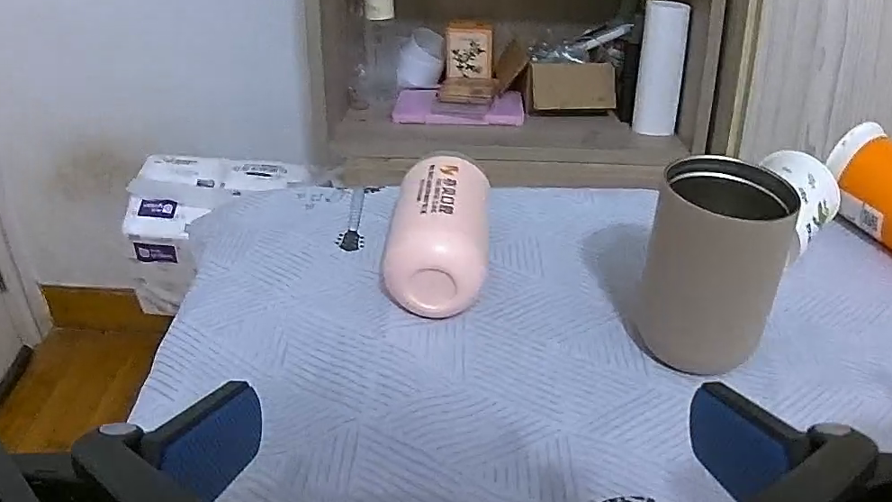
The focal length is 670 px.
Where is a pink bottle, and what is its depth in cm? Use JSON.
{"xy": [438, 239], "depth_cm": 36.9}
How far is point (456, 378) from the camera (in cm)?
35.1
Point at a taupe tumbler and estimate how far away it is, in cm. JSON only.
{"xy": [717, 270], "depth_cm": 31.4}
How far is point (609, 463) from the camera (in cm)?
29.9
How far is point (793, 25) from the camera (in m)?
0.662
